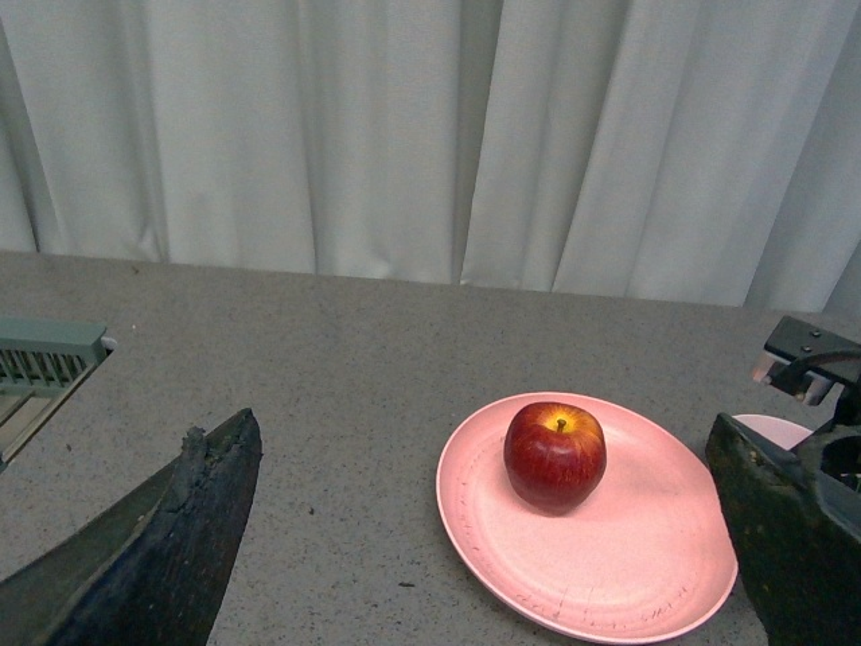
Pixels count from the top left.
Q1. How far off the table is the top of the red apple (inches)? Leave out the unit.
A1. 3.0

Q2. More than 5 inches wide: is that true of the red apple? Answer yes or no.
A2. No

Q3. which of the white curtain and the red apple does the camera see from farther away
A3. white curtain

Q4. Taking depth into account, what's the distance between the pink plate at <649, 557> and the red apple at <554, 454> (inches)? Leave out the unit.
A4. 4.1

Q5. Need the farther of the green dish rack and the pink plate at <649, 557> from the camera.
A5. green dish rack

